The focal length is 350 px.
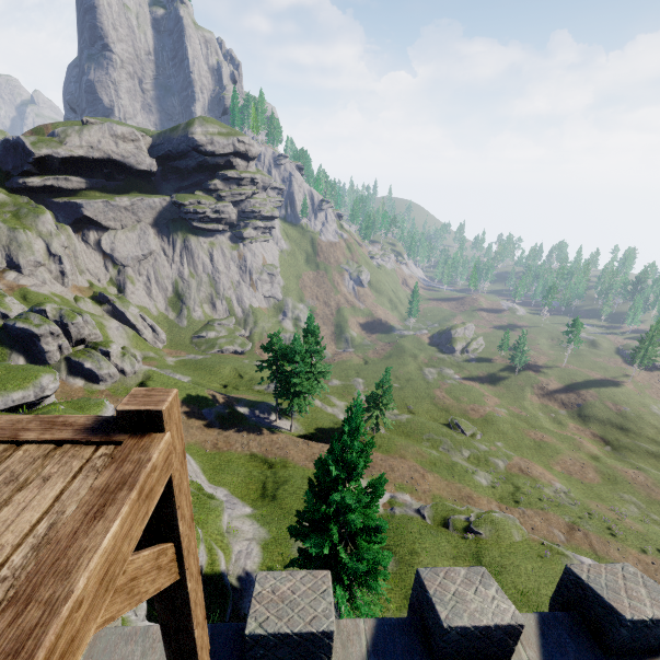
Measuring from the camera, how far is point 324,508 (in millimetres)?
14719

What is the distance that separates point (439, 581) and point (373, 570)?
36.3ft

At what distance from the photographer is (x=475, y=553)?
85.2 feet

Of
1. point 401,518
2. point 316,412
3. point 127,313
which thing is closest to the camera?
point 401,518

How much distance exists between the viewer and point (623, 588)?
6.29 metres

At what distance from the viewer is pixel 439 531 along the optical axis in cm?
2827

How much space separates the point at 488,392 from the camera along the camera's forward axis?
70.4 meters

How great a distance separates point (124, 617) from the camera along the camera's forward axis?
1179 cm

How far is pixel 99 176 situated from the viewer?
6894 cm

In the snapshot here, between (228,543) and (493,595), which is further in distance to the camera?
(228,543)

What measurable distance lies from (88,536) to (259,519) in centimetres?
2930

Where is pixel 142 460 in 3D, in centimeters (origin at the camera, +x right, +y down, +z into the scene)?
(-117, 82, 223)

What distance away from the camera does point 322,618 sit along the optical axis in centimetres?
550

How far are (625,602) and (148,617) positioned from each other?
18.2 meters

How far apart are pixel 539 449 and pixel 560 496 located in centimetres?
1295

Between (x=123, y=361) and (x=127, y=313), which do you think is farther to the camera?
(x=127, y=313)

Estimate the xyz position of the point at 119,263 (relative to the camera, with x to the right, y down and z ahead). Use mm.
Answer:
(-40936, -12994, 68593)

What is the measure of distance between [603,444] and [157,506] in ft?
252

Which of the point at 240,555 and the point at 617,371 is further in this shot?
the point at 617,371

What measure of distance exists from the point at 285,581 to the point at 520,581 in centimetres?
2602

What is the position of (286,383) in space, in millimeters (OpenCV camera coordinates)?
(-5163, 6345, 41588)

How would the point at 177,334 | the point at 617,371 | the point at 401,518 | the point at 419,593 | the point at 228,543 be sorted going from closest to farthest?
the point at 419,593
the point at 228,543
the point at 401,518
the point at 177,334
the point at 617,371

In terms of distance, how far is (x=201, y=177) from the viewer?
7719 cm
